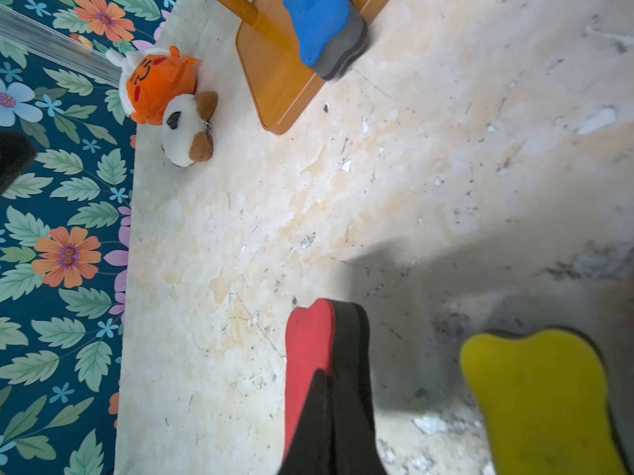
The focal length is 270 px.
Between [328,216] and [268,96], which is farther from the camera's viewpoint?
[268,96]

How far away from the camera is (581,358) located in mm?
76

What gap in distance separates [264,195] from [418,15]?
0.492 ft

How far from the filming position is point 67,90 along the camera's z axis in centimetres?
55.6

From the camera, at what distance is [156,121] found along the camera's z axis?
331 millimetres

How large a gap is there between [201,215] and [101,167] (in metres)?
0.45

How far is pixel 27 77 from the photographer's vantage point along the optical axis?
51.6cm

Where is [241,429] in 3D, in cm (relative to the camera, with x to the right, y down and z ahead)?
(-5.8, 14.0, 21.2)

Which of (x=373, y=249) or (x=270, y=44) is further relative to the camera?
(x=270, y=44)

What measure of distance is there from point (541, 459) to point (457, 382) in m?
0.04

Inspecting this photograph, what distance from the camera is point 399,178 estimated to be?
5.49 inches

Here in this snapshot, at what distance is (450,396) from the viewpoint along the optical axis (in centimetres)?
11.4

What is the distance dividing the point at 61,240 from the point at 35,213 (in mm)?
57

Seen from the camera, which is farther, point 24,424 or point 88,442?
point 88,442

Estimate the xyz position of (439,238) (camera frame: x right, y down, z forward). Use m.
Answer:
(0.058, 0.000, 0.123)

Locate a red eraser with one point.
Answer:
(306, 350)

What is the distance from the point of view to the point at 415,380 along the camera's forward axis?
12.5cm

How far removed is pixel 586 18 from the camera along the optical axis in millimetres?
94
